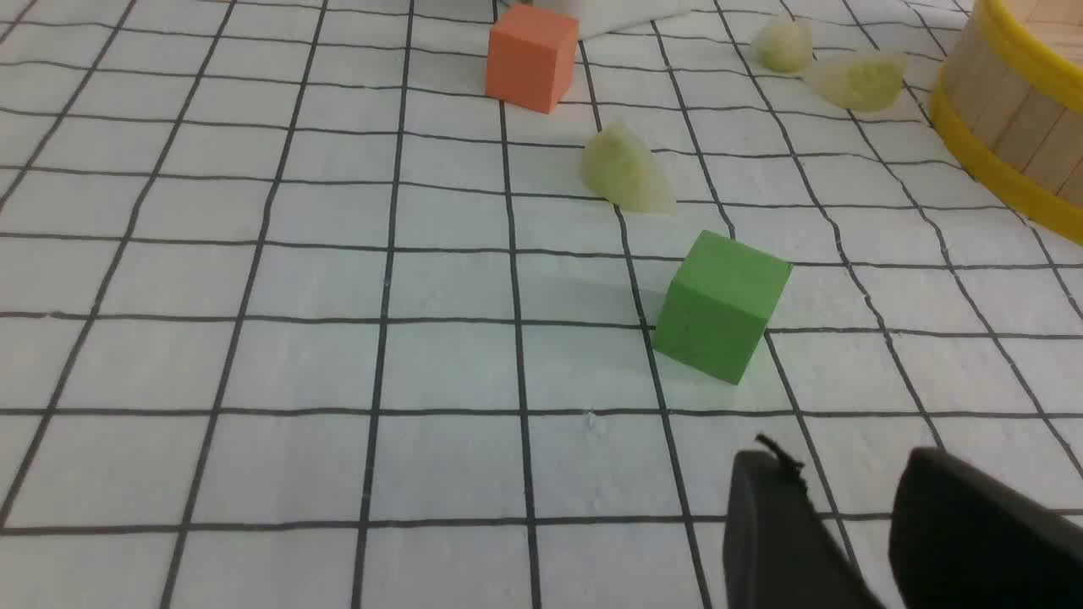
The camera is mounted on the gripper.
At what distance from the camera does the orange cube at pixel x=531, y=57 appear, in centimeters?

Depth: 36.6 centimeters.

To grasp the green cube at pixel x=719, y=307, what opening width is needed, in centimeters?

That'd be about 3.4 centimeters.

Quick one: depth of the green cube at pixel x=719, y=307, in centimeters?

It's 25.4 centimeters away.

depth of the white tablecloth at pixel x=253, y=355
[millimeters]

The camera is 254 millimeters from the white tablecloth at pixel x=253, y=355.

